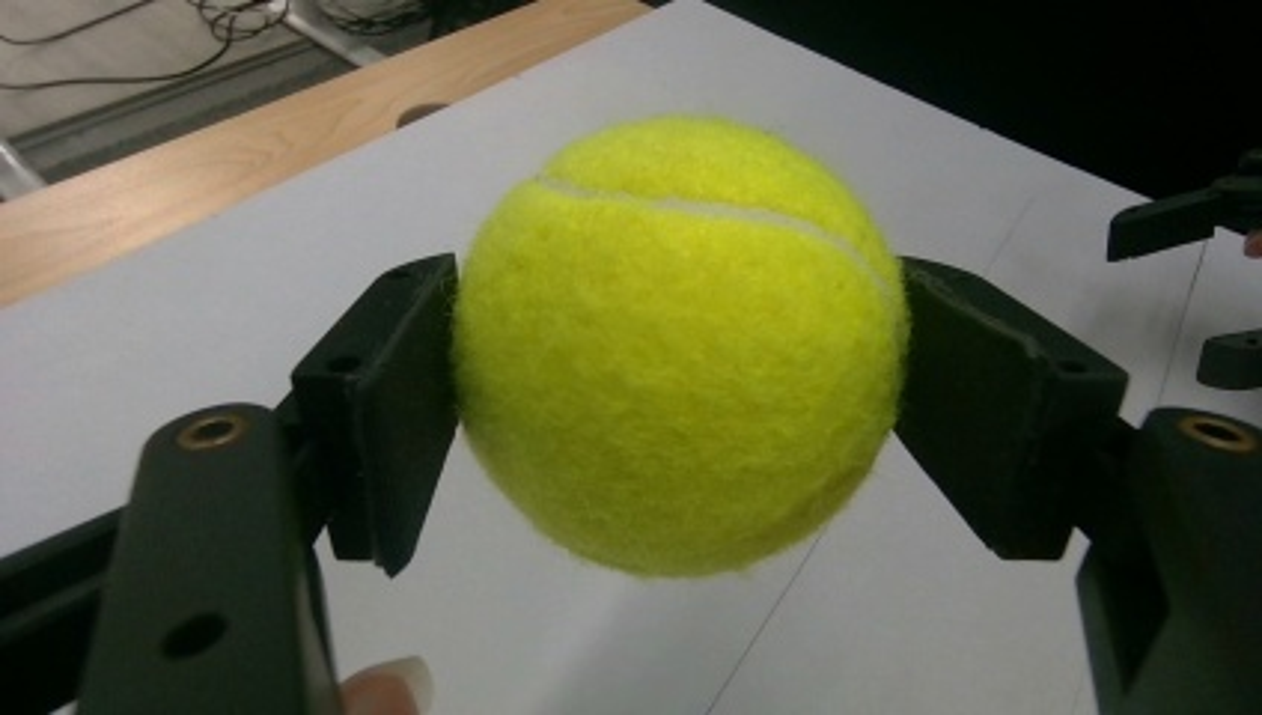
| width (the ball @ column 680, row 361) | 6.7 centimetres. |
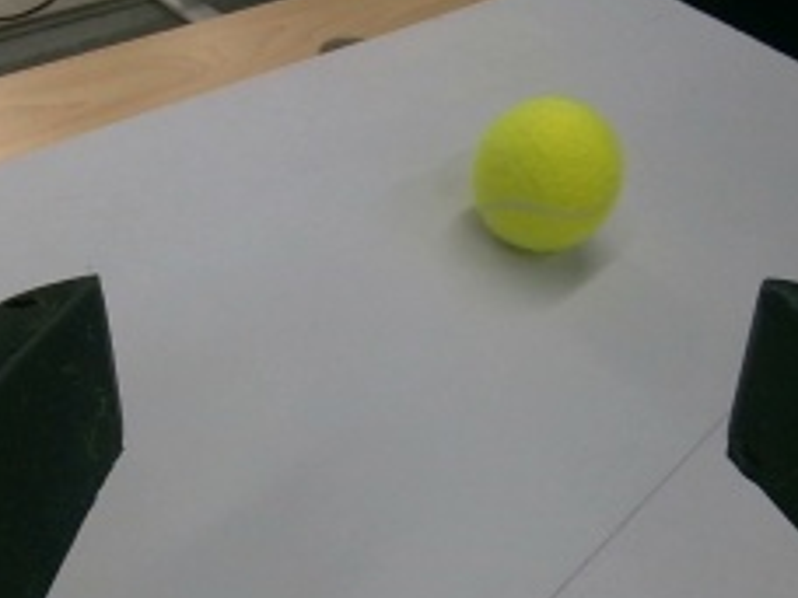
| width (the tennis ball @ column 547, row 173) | 6.3 centimetres. |
